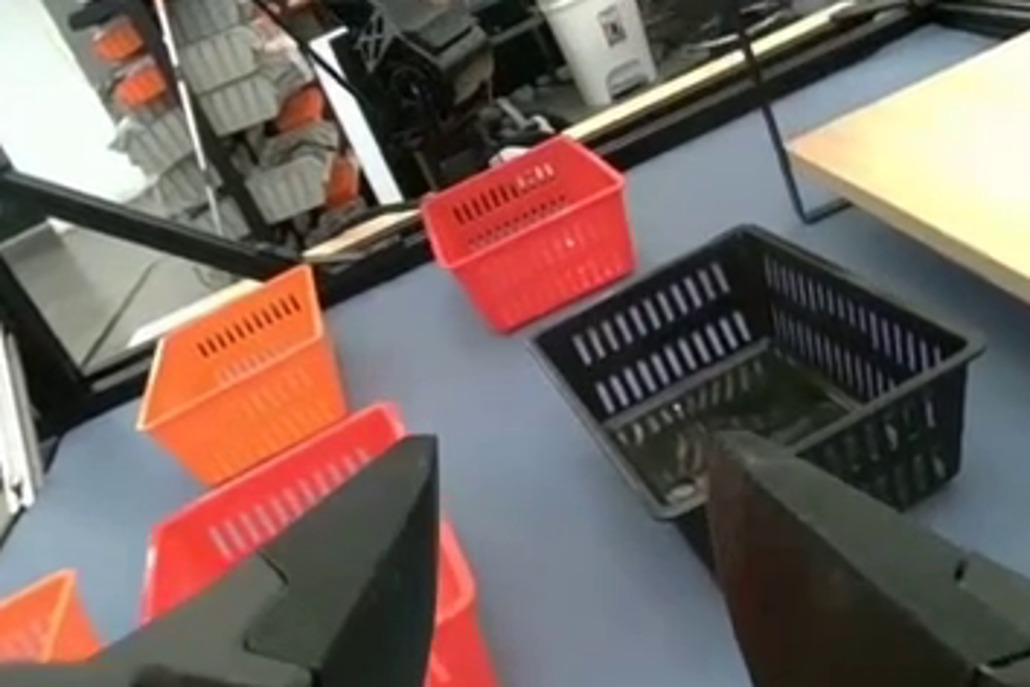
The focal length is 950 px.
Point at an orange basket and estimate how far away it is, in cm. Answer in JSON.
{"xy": [248, 391], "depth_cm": 51.5}
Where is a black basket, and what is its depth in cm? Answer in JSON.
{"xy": [746, 342], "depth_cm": 42.0}
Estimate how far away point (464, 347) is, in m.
0.55
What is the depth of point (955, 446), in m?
0.29
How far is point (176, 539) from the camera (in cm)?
38.4
